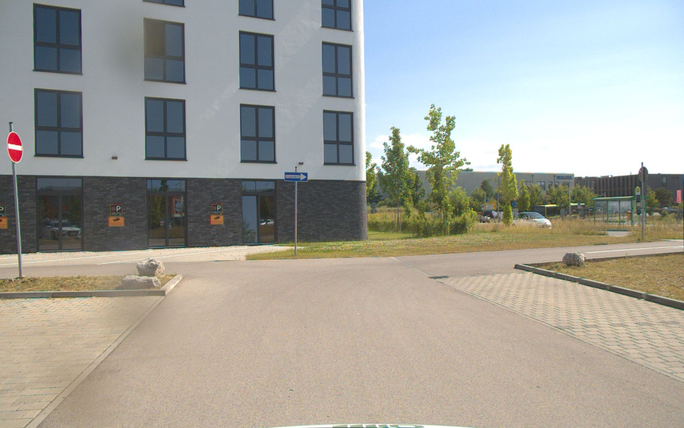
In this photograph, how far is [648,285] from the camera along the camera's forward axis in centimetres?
1167

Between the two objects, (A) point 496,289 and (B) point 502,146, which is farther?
(B) point 502,146

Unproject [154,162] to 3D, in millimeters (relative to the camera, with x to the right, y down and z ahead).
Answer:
(-8170, -1920, 24359)

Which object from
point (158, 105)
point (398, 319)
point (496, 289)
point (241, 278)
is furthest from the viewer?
point (158, 105)

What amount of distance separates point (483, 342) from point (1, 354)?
5.50m

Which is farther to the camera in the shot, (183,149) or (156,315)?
(183,149)

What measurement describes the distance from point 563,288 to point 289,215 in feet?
55.8

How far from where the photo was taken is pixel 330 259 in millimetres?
18388

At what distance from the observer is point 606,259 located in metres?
15.9

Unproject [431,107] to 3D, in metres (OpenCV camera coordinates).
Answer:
(4.64, -5.43, 31.89)

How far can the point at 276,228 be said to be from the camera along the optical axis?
2689 centimetres

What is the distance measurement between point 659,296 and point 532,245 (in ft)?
38.8

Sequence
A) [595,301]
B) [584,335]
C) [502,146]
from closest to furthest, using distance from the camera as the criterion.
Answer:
1. [584,335]
2. [595,301]
3. [502,146]

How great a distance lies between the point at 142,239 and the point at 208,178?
12.3 ft

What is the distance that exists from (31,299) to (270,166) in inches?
659

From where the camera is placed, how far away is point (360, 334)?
7.39 m

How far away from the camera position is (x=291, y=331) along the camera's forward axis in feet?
24.9

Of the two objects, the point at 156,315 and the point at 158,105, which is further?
the point at 158,105

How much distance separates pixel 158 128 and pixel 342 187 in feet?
29.3

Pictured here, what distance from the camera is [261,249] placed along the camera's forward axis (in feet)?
77.4

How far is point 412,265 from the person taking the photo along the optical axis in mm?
16727

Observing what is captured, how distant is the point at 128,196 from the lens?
2386 cm

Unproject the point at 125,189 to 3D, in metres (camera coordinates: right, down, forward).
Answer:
(-9.21, -0.85, 23.83)
